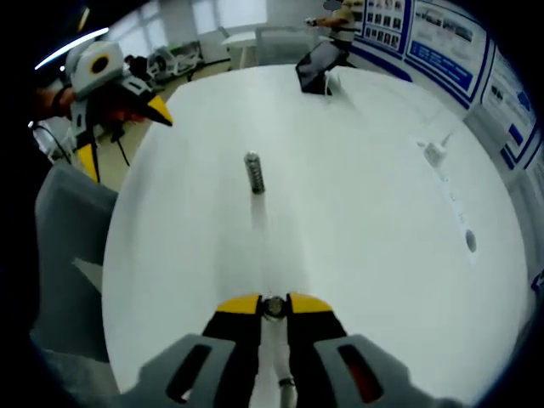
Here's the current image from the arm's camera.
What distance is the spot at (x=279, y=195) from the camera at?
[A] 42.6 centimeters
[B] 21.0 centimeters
B
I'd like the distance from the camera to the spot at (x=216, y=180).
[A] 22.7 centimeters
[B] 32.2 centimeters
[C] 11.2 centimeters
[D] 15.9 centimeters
A
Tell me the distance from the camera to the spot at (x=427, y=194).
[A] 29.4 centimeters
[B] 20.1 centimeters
B
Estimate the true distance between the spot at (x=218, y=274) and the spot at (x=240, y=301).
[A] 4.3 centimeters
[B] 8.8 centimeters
B
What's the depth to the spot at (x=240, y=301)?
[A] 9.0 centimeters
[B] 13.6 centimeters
A
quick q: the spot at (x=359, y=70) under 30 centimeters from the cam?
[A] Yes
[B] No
B
